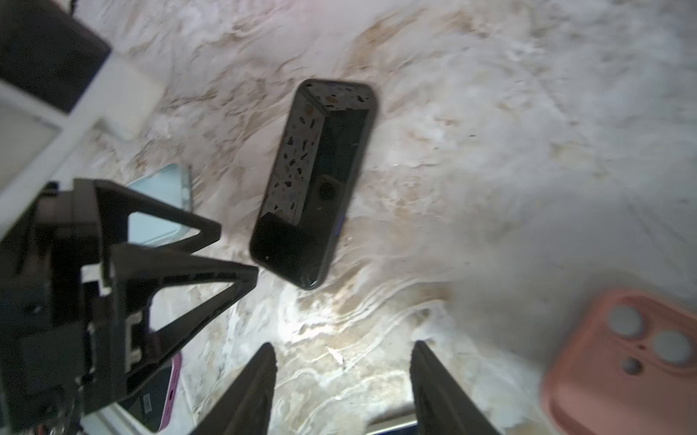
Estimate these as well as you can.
If the glossy black rectangular phone at column 313, row 184 is the reference, is the salmon-pink silicone case at column 618, row 369 closer to the camera or farther away? closer
The glossy black rectangular phone at column 313, row 184 stays put; if you carried the salmon-pink silicone case at column 618, row 369 there, would you move it right or left across the image? left
To reach the glossy black rectangular phone at column 313, row 184 in this image, which way should the salmon-pink silicone case at column 618, row 369 go vertically? up
